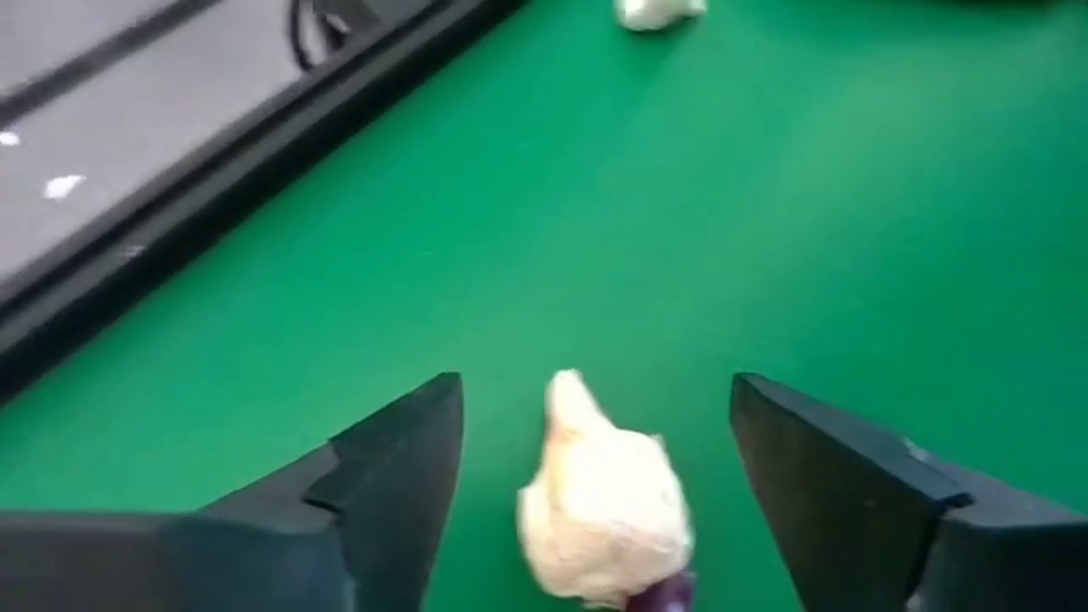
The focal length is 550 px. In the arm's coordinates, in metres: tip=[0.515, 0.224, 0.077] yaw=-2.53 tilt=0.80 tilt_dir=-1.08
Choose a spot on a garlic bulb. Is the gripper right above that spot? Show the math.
Garlic bulb: at (599, 509)
Spot straight below the gripper: (572, 443)
Gap right in the image ≈ 0.004 m
Gap up in the image ≈ -0.016 m
Image right, in the arm's axes = (cos(yaw), sin(yaw)) = (cos(-2.53), sin(-2.53)) = (-0.819, -0.574)
Image up, in the arm's axes = (-sin(yaw), cos(yaw)) = (0.574, -0.819)
Move = gap right × image right + gap up × image up = 0.004 × (-0.819, -0.574) + (-0.016) × (0.574, -0.819) = (-0.012, 0.011) m
Goal = tip + move = (0.515, 0.224) + (-0.012, 0.011) = (0.503, 0.235) m
Distance to move = √((-0.012)² + 0.011²) = 0.016 m
Lined up (within 0.02 m)? 0.016 < 0.02, so yes
